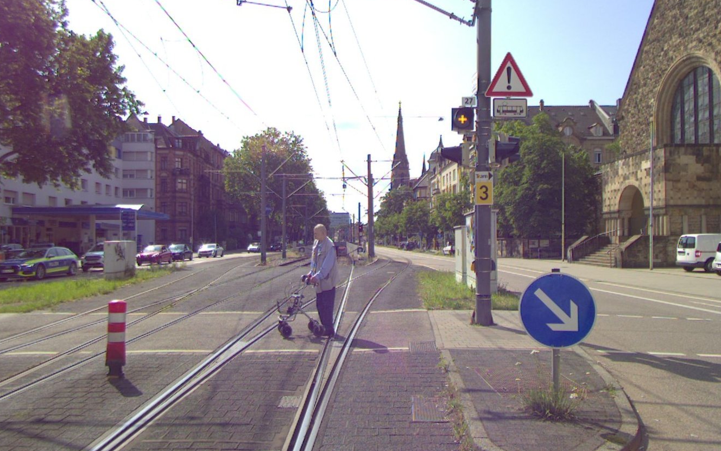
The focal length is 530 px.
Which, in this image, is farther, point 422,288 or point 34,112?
point 34,112

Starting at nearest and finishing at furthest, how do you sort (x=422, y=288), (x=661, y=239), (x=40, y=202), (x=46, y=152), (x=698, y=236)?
(x=422, y=288)
(x=698, y=236)
(x=661, y=239)
(x=46, y=152)
(x=40, y=202)

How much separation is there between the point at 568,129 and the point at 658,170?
5215 centimetres

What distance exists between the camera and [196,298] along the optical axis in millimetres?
12584

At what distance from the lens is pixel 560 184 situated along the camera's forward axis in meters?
40.5

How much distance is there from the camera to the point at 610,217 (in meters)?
37.5

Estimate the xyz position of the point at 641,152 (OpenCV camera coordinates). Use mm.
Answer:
(17179, -4253, 33289)

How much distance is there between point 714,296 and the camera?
47.7 ft

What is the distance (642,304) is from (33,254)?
24.1 m

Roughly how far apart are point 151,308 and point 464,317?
20.8 ft

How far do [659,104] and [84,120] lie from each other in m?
38.4

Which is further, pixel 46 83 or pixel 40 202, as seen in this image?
pixel 40 202

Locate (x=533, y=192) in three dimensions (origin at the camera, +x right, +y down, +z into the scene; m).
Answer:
(14.68, -2.72, 45.93)

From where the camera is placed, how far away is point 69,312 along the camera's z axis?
10.6 meters

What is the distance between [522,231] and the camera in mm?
46584

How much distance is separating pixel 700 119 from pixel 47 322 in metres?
37.9

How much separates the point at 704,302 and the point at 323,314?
9.83m

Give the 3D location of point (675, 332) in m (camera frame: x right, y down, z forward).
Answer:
(4.95, 1.62, 8.57)

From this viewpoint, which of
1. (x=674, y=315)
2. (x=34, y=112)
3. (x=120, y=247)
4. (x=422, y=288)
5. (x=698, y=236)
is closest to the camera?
(x=674, y=315)

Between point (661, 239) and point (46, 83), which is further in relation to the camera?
point (46, 83)

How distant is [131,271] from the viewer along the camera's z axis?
2058 centimetres

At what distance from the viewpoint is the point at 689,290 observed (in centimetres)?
1610

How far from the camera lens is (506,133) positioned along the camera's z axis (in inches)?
2058
